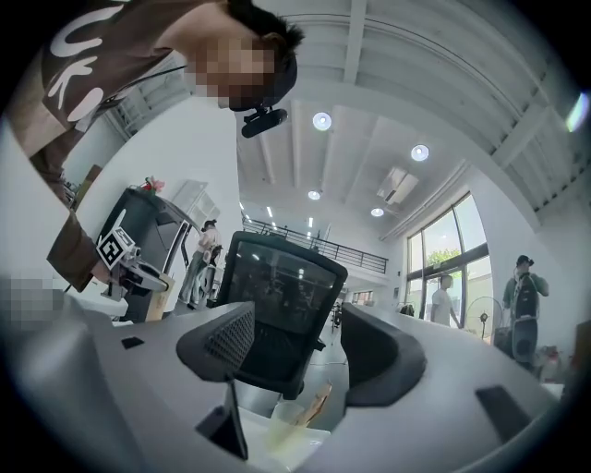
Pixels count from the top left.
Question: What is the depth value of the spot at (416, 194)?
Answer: Approximately 170 in

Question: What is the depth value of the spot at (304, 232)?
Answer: Approximately 273 in

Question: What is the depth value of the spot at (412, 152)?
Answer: Approximately 113 in

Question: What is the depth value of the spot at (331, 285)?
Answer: Approximately 20 in

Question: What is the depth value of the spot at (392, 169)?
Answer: Approximately 155 in

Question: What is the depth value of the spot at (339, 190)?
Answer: Approximately 254 in

